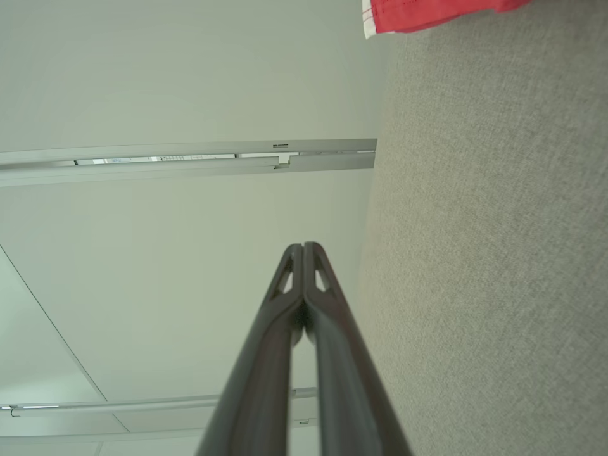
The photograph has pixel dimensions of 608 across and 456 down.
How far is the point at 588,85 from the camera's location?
122mm

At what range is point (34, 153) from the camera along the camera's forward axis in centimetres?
60.0

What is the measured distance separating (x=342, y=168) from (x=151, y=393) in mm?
1006

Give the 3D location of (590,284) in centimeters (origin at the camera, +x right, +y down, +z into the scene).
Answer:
(11.7, 2.3, 12.6)

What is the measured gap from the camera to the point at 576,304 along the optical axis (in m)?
0.133

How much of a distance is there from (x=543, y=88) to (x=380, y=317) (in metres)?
0.298

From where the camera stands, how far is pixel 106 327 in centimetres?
87.0

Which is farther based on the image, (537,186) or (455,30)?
(455,30)

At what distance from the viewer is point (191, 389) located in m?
1.056

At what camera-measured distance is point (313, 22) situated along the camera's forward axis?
0.531m

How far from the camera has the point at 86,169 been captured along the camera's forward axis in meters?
0.629

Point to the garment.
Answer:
[427,14]

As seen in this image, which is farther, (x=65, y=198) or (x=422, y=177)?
(x=65, y=198)

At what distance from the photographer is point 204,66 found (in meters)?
0.552

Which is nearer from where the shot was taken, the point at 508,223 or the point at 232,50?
the point at 508,223

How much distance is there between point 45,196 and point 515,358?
0.851m

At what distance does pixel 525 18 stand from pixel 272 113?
0.504 metres

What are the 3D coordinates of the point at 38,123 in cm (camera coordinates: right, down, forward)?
(-51.7, -20.4, 57.3)
